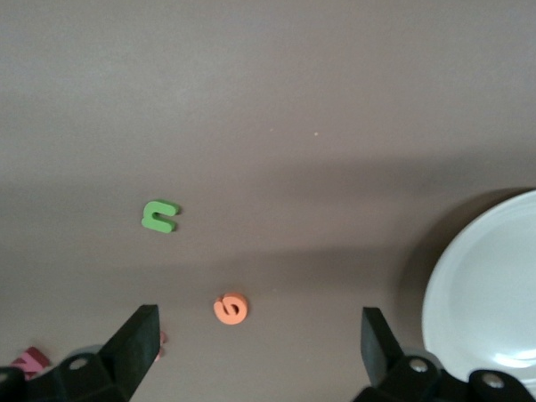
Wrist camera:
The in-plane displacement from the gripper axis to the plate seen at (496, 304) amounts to 7.2in right and 1.8in down.
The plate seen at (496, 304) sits 8.6in from the gripper's fingertips.
